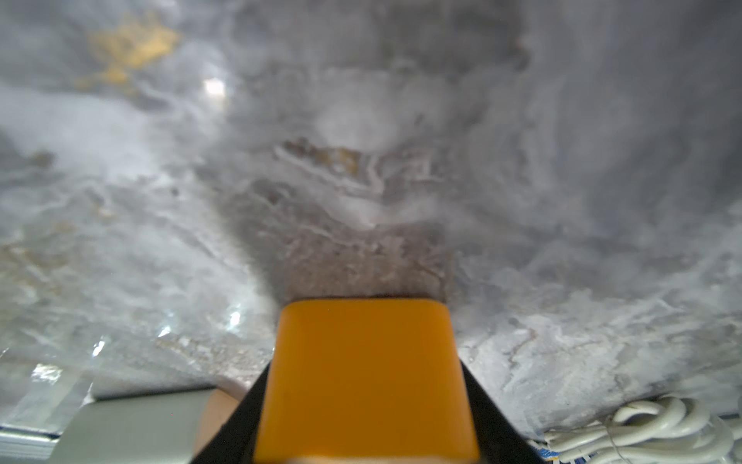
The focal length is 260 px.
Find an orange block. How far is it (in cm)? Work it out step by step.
Location: (367, 392)
Endpoints: (267, 381), (463, 379)
Apparent size = √((463 - 267)² + (381 - 379)²) = 196 px
Real size ≈ 4.8 cm
Distance = focal length · real size / apparent size = 260 · 4.8 / 196 = 6.4 cm
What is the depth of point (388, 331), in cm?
6.7
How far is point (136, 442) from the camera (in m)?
0.101
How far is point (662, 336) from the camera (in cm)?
11.1
